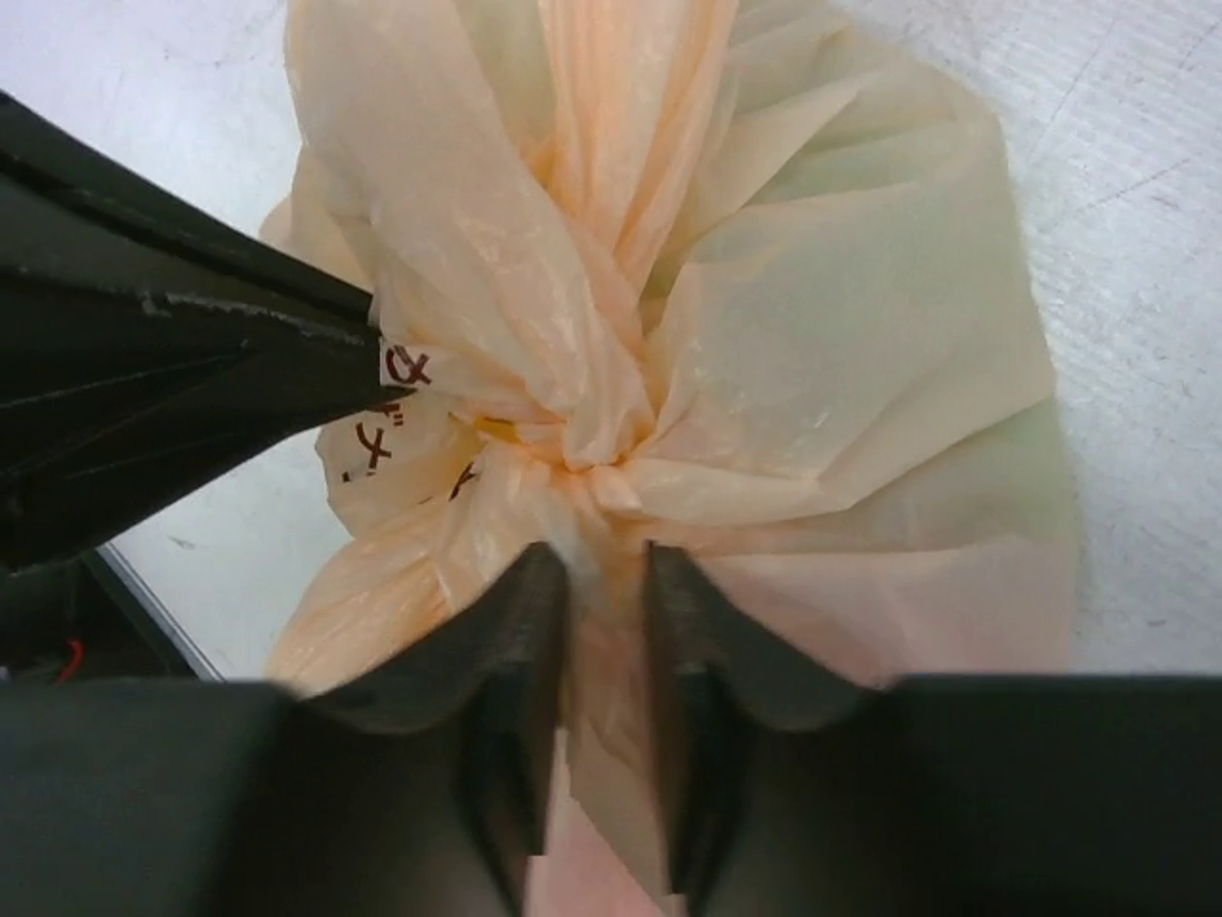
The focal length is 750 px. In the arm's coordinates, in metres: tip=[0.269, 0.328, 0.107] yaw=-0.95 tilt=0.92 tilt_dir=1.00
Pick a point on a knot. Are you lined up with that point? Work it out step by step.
Knot: pixel (583, 449)
Going straight down, the gripper lands at: (739, 503)
Offset right in the image ≈ 0.007 m (as if seen from straight overhead; perspective puts the point's pixel left of the landing spot)
Offset up in the image ≈ 0.021 m
Image right, in the arm's axes = (cos(yaw), sin(yaw)) = (cos(-0.95), sin(-0.95)) = (0.582, -0.813)
Image up, in the arm's axes = (-sin(yaw), cos(yaw)) = (0.813, 0.582)
Move = offset right · image right + offset up · image up = 0.007 · (0.582, -0.813) + 0.021 · (0.813, 0.582) = (0.021, 0.007) m
New position = tip + move = (0.269, 0.328) + (0.021, 0.007) = (0.290, 0.335) m
Length of the move = √(0.021² + 0.007²) = 0.022 m
Lined up (within 0.02 m)? 0.022 ≥ 0.02, so no
